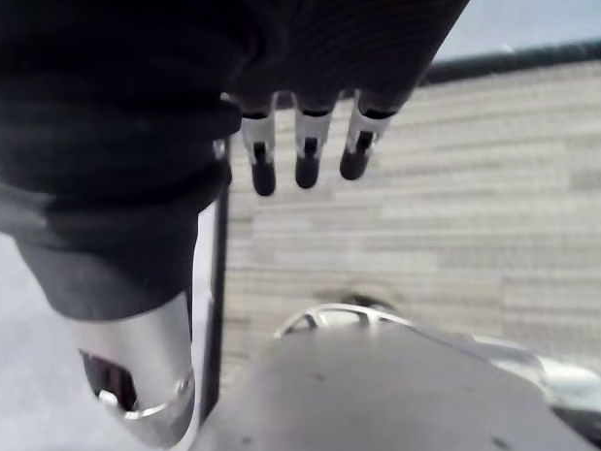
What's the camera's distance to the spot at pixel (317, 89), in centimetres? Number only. 7.8
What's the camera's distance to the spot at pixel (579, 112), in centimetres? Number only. 54.0
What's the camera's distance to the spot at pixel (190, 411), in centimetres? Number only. 9.5
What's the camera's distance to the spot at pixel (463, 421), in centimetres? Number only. 11.9
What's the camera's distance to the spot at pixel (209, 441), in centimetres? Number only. 10.5
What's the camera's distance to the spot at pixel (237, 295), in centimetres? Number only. 64.8
